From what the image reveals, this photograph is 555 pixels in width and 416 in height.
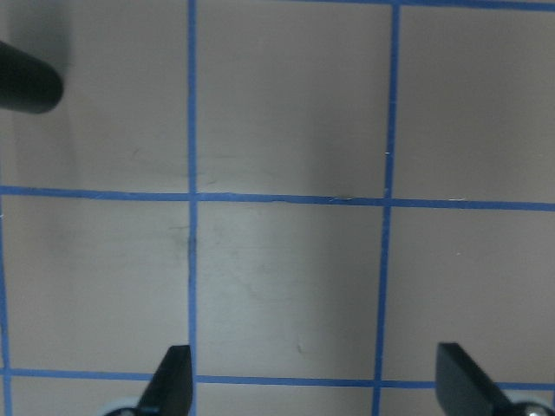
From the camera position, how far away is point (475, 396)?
0.116 m

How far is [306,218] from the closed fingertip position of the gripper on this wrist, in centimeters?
34.0

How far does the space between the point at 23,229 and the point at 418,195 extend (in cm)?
48.8

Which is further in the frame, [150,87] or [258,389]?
[258,389]

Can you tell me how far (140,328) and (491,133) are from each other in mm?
499

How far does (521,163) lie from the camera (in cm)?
49.4

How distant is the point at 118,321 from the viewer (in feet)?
1.665

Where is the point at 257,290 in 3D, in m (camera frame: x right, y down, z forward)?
(-0.030, 0.105, 0.506)

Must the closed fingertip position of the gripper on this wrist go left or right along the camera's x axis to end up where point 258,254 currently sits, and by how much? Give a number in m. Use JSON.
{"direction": "left", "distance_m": 0.040}

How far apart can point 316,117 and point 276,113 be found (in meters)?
0.049

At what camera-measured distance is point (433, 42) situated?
1.562 feet

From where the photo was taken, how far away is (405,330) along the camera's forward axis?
0.515m

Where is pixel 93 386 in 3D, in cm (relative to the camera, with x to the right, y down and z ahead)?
(-24.3, 23.1, 51.6)

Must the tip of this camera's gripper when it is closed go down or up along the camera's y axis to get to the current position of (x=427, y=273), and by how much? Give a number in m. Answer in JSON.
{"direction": "down", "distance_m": 0.025}

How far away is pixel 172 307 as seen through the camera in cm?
50.6

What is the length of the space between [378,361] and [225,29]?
0.455 meters

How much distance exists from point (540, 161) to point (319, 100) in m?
0.284

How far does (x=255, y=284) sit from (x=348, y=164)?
189 mm

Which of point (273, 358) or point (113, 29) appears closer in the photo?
point (113, 29)

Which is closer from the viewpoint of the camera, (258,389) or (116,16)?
(116,16)

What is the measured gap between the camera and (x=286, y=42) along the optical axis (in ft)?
1.552

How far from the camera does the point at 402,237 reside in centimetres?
50.1

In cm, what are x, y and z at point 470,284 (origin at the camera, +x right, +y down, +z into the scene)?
(24.0, 9.9, 50.9)

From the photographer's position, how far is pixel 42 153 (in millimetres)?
484

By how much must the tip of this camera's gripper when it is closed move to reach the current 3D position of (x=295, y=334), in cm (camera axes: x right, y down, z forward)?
(0.6, 10.5, 35.2)
